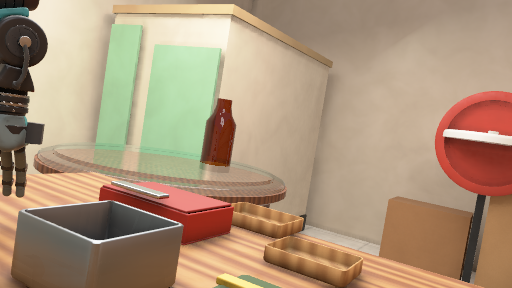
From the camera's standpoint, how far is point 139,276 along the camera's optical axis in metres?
0.479

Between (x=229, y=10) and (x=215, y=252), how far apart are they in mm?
2208

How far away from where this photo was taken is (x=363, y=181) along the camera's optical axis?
13.873 ft

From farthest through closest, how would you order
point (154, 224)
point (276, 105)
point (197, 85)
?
point (276, 105) > point (197, 85) > point (154, 224)

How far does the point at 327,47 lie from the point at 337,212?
1.724 meters

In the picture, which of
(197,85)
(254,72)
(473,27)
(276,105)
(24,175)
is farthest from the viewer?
(473,27)

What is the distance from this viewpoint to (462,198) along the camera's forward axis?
377.9 cm

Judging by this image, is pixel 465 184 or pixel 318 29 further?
pixel 318 29

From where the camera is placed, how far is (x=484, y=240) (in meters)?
2.806

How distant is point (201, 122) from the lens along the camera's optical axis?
2712mm

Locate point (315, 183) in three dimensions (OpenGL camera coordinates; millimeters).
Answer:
(629, -417, -4484)

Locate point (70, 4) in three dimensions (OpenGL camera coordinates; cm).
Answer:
(-131.3, 98.7, -300.2)

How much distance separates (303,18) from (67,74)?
2.583 m

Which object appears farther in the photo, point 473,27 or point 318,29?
point 318,29

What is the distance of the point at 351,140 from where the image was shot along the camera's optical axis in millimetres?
4304

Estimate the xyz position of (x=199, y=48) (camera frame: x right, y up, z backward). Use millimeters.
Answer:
(-365, 617, -2740)

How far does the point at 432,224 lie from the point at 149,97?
2.311 meters

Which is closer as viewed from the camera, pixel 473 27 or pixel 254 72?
pixel 254 72

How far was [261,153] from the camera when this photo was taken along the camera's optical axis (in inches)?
129.59

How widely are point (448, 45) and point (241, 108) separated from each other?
7.158 ft

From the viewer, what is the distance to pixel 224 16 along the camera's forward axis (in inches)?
106.23

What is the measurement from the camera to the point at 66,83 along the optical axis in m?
3.076

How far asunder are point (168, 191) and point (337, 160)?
3.670 m
